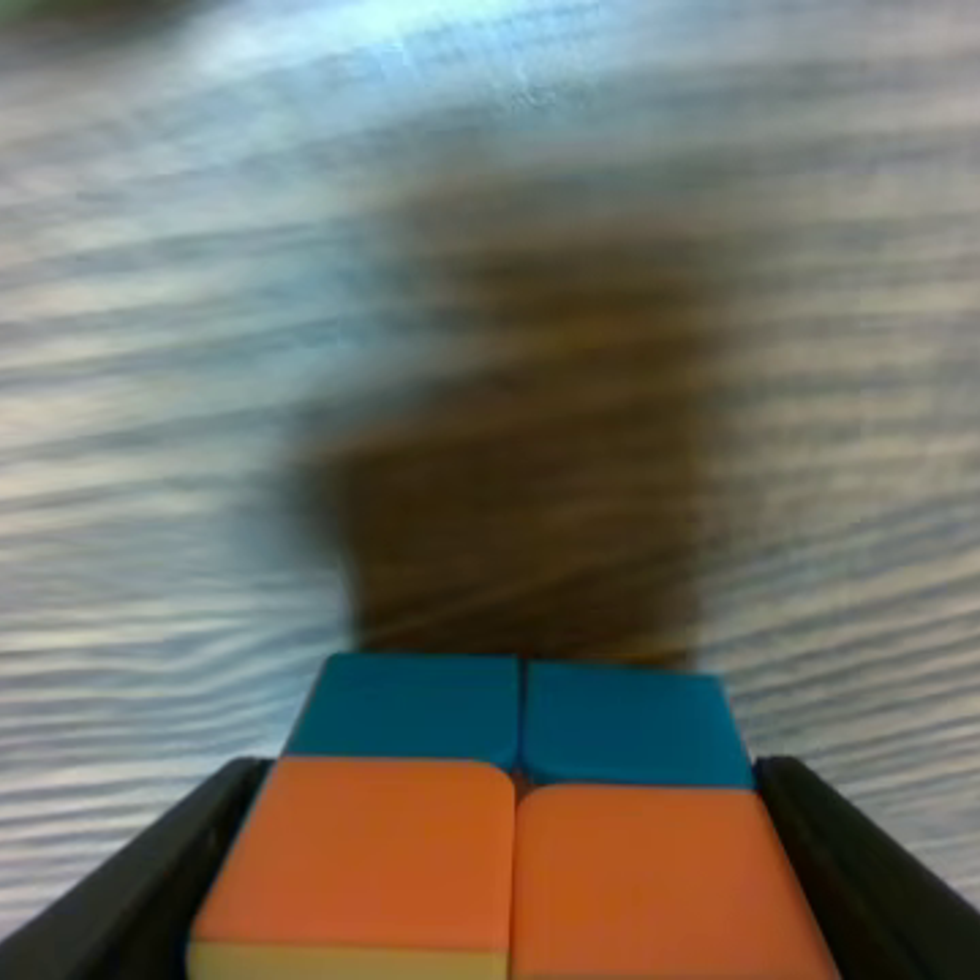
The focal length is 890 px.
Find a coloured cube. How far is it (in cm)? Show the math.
Position in the image: (624, 725)
Opposite edges: (524, 723), (736, 728)
Apparent span = √((736 − 524)² + (728 − 723)²) = 212 px
Physical span ≈ 2.1 cm
Distance = focal length × physical span / apparent span = 890 × 2.1 / 212 = 8.8 cm
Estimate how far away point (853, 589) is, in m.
0.121
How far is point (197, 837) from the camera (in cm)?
7.4
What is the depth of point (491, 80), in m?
0.101
